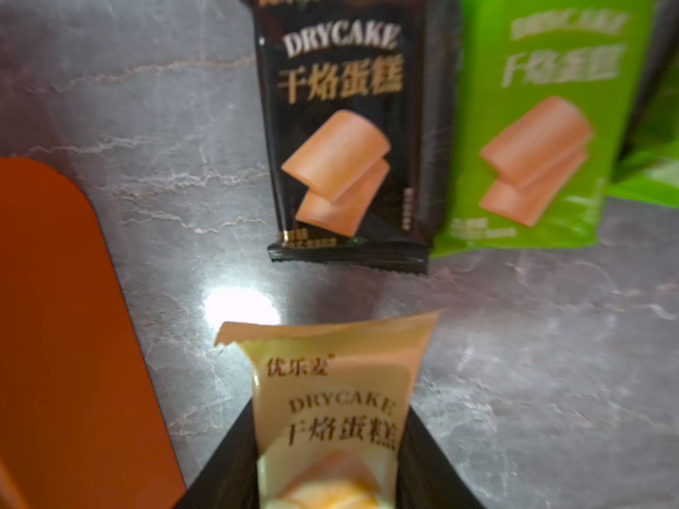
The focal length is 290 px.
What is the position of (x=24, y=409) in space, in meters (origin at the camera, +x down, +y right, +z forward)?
(0.038, -0.083, 0.071)

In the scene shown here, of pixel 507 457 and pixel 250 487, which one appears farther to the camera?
pixel 507 457

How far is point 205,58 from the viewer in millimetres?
83

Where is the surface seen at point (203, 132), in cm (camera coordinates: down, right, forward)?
(-3.7, -4.5, 9.0)

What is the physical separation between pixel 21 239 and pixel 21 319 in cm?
2.0

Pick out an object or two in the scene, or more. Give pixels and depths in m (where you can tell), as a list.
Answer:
- pale yellow cookie packet [330,410]
- black packet [344,145]: 0.078 m

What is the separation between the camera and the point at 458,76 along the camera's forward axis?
0.264ft

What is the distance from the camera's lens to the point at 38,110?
0.086 m

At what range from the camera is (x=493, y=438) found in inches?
5.50

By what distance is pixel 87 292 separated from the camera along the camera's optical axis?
0.300 ft

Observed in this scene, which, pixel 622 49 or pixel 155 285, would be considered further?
pixel 155 285

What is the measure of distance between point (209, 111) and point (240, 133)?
0.011 m

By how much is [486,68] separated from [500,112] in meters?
0.011

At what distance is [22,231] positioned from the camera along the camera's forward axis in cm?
7.4

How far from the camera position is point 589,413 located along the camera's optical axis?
0.447 feet

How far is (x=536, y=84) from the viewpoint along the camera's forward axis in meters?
0.077

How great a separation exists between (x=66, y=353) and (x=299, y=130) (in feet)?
0.311
